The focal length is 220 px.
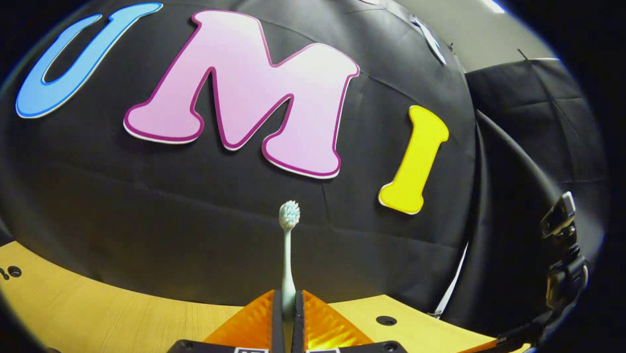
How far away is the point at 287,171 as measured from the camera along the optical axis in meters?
0.34

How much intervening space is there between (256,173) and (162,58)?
0.891 ft

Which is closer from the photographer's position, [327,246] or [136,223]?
[136,223]

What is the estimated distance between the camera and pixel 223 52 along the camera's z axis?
26.5cm

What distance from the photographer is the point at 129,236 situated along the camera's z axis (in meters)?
0.23

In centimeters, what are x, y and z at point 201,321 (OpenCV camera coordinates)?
(-18.7, 27.8, 24.4)

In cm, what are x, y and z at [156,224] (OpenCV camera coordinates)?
(-23.3, 7.6, 24.7)

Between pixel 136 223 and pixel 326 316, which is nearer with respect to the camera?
pixel 326 316

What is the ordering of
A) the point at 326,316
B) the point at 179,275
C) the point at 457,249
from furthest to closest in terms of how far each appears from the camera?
the point at 457,249
the point at 179,275
the point at 326,316

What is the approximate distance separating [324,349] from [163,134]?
12.42 inches

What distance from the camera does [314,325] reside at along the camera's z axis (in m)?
0.08

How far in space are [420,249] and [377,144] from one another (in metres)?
0.38

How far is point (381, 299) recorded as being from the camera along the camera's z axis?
0.47 meters

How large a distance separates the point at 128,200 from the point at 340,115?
391 millimetres

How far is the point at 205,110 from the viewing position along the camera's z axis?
0.27 metres

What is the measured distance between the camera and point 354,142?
0.40 metres

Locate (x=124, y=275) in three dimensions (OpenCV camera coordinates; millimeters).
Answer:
(-327, 185, 221)

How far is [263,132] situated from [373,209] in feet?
0.93

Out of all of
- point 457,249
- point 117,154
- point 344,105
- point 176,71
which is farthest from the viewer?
point 457,249

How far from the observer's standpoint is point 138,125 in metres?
0.22

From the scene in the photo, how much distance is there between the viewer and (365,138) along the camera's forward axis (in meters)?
0.41

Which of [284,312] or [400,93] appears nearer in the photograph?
[284,312]

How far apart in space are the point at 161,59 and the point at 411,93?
558mm
